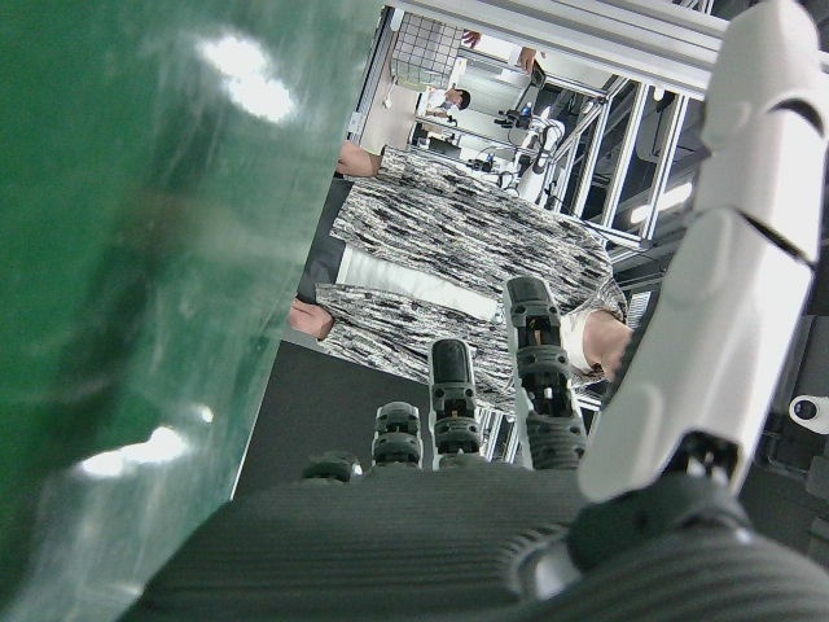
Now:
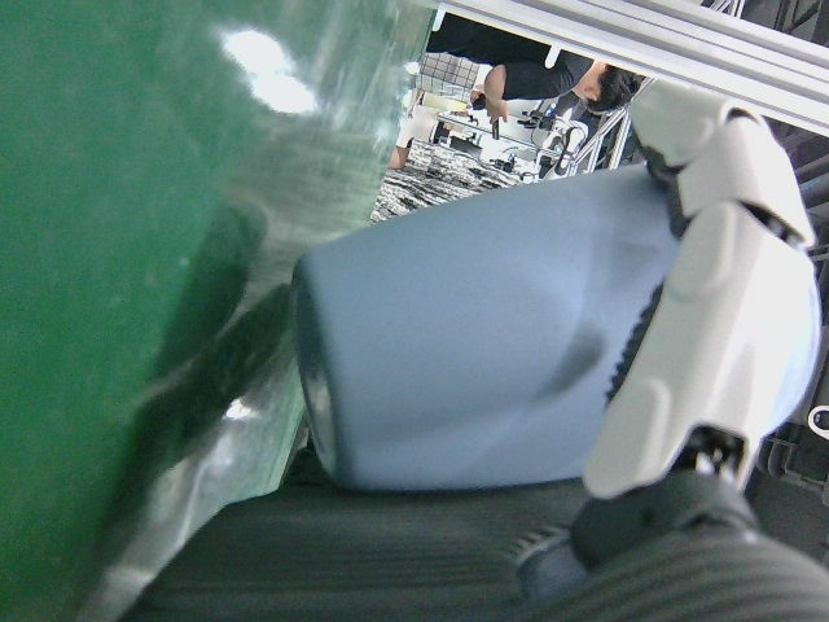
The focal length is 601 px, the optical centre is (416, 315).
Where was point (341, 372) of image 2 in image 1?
moved
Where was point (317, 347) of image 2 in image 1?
moved
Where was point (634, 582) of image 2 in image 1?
on the gripper
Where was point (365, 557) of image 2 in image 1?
on the gripper
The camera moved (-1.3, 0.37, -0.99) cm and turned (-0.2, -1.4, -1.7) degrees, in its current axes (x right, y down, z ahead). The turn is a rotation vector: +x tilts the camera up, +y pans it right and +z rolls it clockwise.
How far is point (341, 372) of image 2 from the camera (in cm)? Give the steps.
Match in image 1: it moved, so can't triangulate
Depth by eye ≈ 15.2 cm
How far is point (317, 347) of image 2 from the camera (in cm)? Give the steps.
Match in image 1: it moved, so can't triangulate
Depth by eye ≈ 15.7 cm
